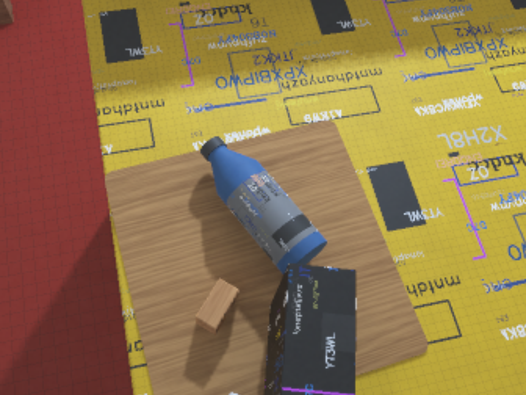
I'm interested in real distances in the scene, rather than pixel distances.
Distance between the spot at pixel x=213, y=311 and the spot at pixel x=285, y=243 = 0.10 m
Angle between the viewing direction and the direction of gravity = 25 deg
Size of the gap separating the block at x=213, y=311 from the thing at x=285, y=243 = 0.05 m
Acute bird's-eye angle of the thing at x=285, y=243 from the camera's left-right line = 51 deg
